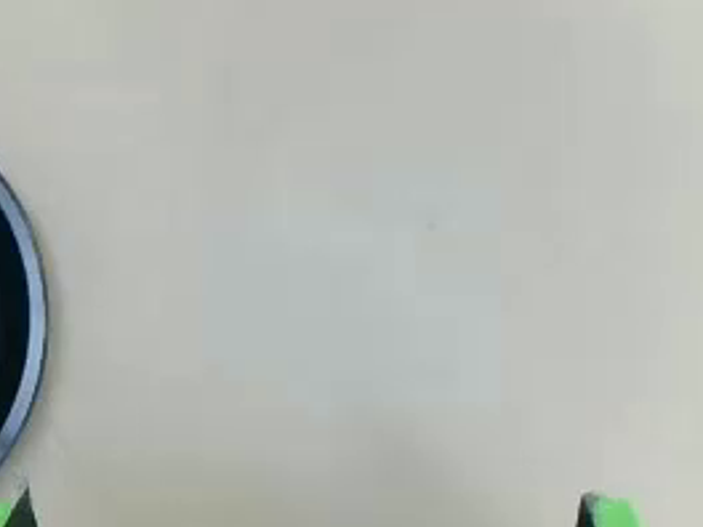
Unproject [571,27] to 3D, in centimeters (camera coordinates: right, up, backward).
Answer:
(6.6, 7.1, -28.1)

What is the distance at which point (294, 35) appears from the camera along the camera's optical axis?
265 millimetres

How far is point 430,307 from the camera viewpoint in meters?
0.261

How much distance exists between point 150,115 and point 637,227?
0.467ft

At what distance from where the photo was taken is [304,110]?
263mm

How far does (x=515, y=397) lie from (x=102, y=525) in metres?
0.116

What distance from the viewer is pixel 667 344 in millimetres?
272

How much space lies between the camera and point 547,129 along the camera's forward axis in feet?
0.900

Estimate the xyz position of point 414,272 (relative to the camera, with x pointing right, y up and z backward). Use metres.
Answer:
(0.017, -0.003, -0.262)

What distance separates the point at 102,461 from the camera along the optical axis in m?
0.240

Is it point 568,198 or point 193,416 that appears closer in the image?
point 193,416

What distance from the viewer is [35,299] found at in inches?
9.19

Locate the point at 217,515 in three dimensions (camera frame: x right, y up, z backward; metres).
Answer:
(-0.034, -0.065, -0.243)

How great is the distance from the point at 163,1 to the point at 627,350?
0.538 feet

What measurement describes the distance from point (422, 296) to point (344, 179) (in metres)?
0.038

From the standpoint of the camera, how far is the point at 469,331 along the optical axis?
0.861ft

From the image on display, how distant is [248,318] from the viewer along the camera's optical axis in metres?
0.252

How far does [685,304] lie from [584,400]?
0.142 feet

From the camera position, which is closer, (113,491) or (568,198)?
(113,491)
